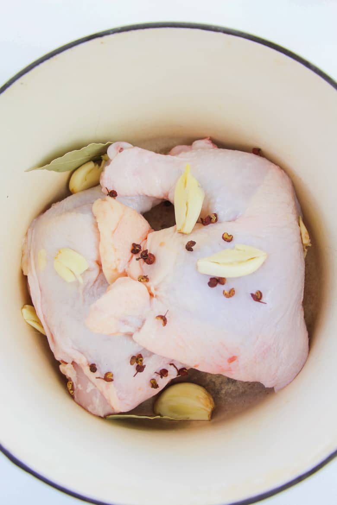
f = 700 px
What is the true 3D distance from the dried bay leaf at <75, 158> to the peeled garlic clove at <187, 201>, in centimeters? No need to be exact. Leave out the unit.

7

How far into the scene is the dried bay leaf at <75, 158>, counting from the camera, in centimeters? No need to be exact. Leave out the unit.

42

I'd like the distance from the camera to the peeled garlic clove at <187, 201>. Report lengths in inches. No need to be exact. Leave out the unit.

16

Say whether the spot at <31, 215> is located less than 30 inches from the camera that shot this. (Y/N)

Y

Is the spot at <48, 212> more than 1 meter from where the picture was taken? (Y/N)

N

